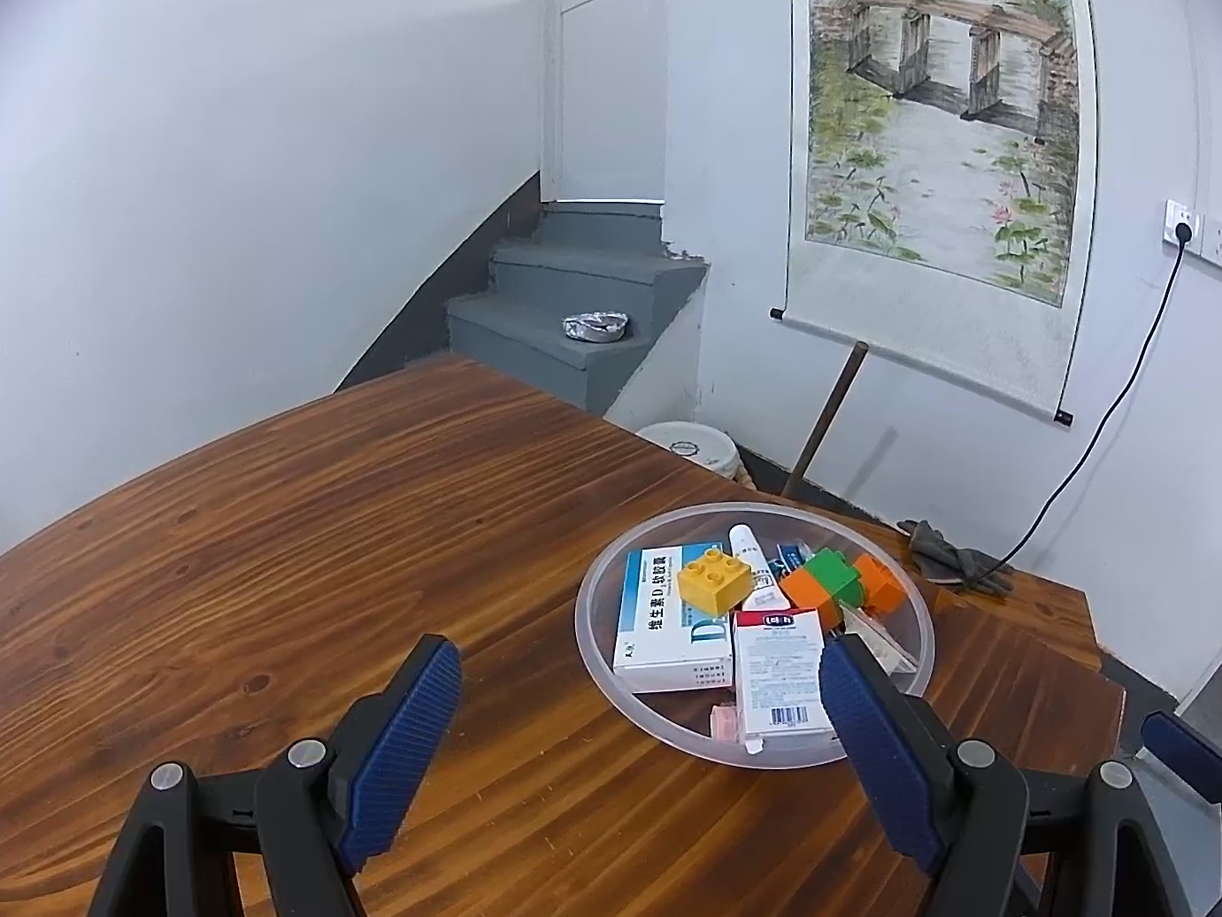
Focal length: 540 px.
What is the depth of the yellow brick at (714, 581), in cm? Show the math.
Actual size ≈ 4.4 cm
Endpoints: (684, 603), (745, 560)
Apparent size = sqrt((745 - 684)^2 + (603 - 560)^2) = 75 px
Distance from the camera = focal length * actual size / apparent size = 540 * 4.4 / 75 = 31.7 cm
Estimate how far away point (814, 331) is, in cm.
130.1
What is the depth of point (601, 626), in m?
0.317
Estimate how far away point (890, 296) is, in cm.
109.8
